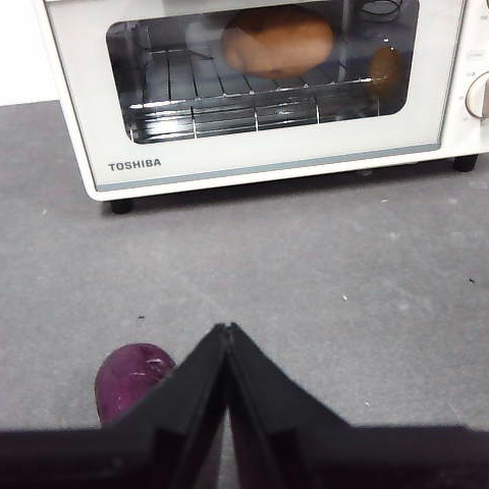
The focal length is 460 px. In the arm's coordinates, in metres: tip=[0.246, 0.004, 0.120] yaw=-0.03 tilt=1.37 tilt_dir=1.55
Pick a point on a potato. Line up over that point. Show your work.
Potato: pixel (278, 42)
Where the gripper would land: below the picture
Offset right in the picture ≈ 0.040 m
Offset up in the picture ≈ 0.272 m
Picture right, in the arm's axes = (cos(yaw), sin(yaw)) = (cos(-0.03), sin(-0.03)) = (1.000, -0.030)
Picture up, in the arm's axes = (-sin(yaw), cos(yaw)) = (0.030, 1.000)
Move = offset right * picture right + offset up * picture up = 0.040 * (1.000, -0.030) + 0.272 * (0.030, 1.000) = (0.048, 0.271) m
Target = tip + move = (0.246, 0.004) + (0.048, 0.271) = (0.294, 0.275) m
Distance to move = sqrt(0.048^2 + 0.271^2) = 0.275 m
Lined up before the move (within 0.02 m)? 0.275 >= 0.02, so no
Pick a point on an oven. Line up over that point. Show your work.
Oven: pixel (279, 153)
Where the gripper would land: below the picture
Offset right in the picture ≈ 0.040 m
Offset up in the picture ≈ 0.275 m
Picture right, in the arm's axes = (cos(yaw), sin(yaw)) = (cos(-0.03), sin(-0.03)) = (1.000, -0.030)
Picture up, in the arm's axes = (-sin(yaw), cos(yaw)) = (0.030, 1.000)
Move = offset right * picture right + offset up * picture up = 0.040 * (1.000, -0.030) + 0.275 * (0.030, 1.000) = (0.048, 0.274) m
Target = tip + move = (0.246, 0.004) + (0.048, 0.274) = (0.294, 0.278) m
Distance to move = sqrt(0.048^2 + 0.274^2) = 0.278 m
Lined up before the move (within 0.02 m)? 0.278 >= 0.02, so no
